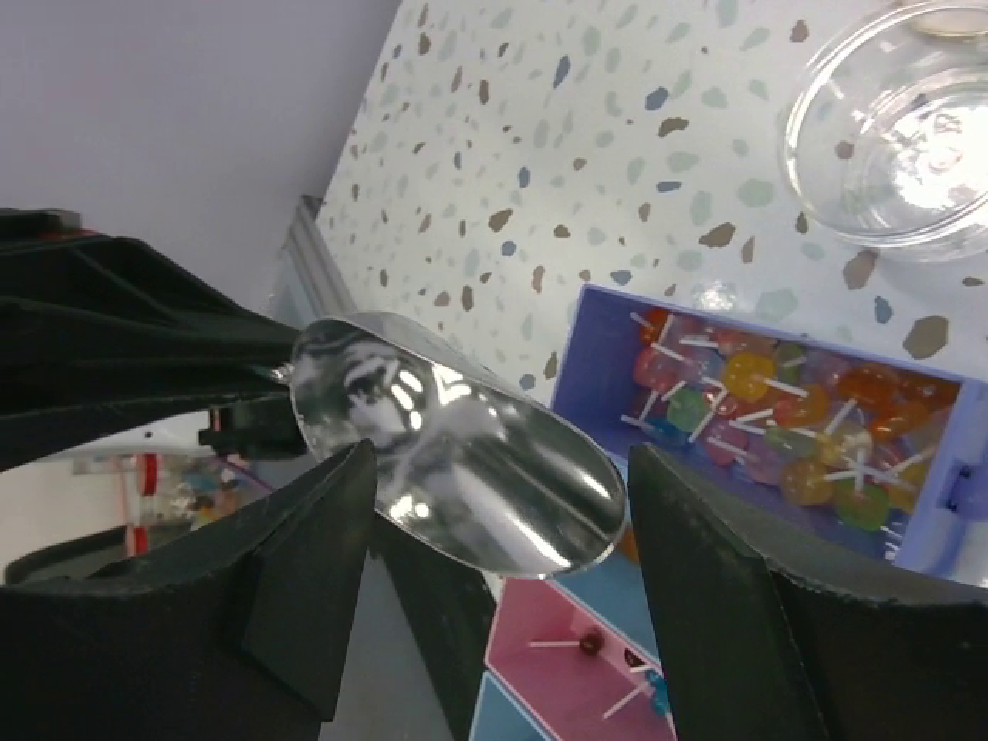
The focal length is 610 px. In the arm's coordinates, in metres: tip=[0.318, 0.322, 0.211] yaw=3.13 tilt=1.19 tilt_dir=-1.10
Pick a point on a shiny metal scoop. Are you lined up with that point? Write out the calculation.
Shiny metal scoop: pixel (491, 479)
Where the gripper would land if lowered vertically: (522, 452)
Gap right in the picture ≈ -0.010 m
Gap up in the picture ≈ -0.007 m
Picture right, in the arm's axes = (cos(yaw), sin(yaw)) = (cos(3.13), sin(3.13)) = (-1.000, 0.012)
Picture up, in the arm's axes = (-sin(yaw), cos(yaw)) = (-0.012, -1.000)
Move = gap right × picture right + gap up × picture up = -0.010 × (-1.000, 0.012) + (-0.007) × (-0.012, -1.000) = (0.010, 0.007) m
New position = tip + move = (0.318, 0.322) + (0.010, 0.007) = (0.328, 0.329) m
Distance to move = √(0.010² + 0.007²) = 0.012 m
Lined up (within 0.02 m)? 0.012 < 0.02, so yes
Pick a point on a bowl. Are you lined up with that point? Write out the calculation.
Bowl: pixel (886, 124)
Where the gripper would land if lowered vertically: (522, 452)
Gap right in the picture ≈ 0.033 m
Gap up in the picture ≈ 0.138 m
Picture right, in the arm's axes = (cos(yaw), sin(yaw)) = (cos(3.13), sin(3.13)) = (-1.000, 0.012)
Picture up, in the arm's axes = (-sin(yaw), cos(yaw)) = (-0.012, -1.000)
Move = gap right × picture right + gap up × picture up = 0.033 × (-1.000, 0.012) + 0.138 × (-0.012, -1.000) = (-0.035, -0.138) m
New position = tip + move = (0.318, 0.322) + (-0.035, -0.138) = (0.283, 0.184) m
Distance to move = √((-0.035)² + (-0.138)²) = 0.142 m
Lined up (within 0.02 m)? 0.142 ≥ 0.02, so no
